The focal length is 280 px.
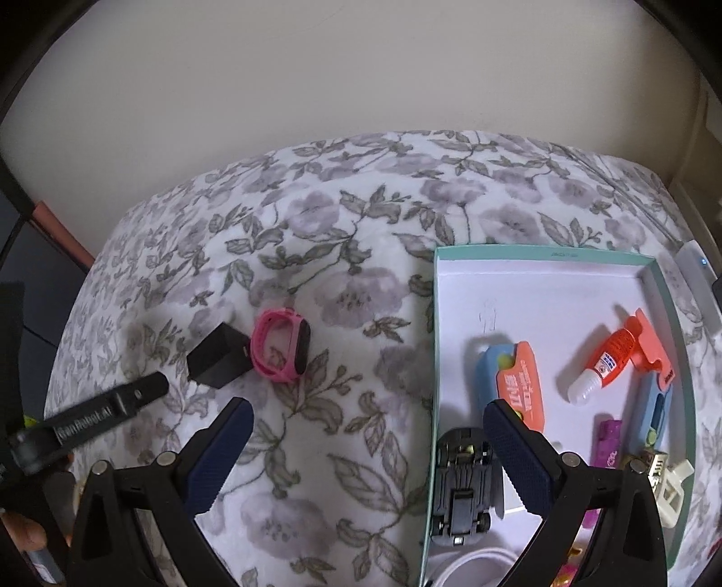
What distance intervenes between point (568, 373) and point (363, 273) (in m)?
0.188

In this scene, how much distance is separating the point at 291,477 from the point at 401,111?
46.0 centimetres

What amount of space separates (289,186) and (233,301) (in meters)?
0.179

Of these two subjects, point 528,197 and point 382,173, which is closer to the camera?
point 528,197

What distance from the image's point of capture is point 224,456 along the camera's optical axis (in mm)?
78

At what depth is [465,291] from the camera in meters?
0.209

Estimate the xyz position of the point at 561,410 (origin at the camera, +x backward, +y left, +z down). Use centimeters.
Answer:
(-15.2, -13.7, 6.5)

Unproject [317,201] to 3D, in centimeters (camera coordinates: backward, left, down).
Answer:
(-29.7, 5.6, -13.4)

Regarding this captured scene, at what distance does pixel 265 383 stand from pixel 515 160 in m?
0.376

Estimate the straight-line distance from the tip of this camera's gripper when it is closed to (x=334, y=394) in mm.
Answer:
77

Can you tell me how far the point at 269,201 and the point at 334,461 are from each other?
12.39 inches

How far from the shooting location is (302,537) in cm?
15.2

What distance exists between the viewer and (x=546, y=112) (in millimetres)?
259

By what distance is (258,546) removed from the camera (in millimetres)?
151

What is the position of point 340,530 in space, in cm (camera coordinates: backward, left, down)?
(-15.1, 1.8, 14.8)

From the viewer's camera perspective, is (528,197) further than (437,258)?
Yes

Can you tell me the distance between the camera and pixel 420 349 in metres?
0.200

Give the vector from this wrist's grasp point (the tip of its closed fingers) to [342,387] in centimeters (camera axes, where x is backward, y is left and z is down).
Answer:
(-7.1, 1.9, 1.5)

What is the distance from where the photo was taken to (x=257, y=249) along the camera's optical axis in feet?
0.941

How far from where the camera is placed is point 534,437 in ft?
0.240

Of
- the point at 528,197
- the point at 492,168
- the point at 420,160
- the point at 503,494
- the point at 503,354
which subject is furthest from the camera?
the point at 420,160

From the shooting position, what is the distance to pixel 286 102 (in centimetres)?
33.3

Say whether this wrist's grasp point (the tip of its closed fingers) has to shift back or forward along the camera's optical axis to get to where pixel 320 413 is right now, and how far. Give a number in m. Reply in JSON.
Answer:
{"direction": "forward", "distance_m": 0.065}

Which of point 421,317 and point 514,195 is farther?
point 514,195

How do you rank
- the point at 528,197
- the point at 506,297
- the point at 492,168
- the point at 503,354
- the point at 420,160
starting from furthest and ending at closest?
the point at 420,160, the point at 492,168, the point at 528,197, the point at 506,297, the point at 503,354

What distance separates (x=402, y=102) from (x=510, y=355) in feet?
1.224

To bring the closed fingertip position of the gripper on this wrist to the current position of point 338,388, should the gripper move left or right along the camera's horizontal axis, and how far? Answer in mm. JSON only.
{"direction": "left", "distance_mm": 22}
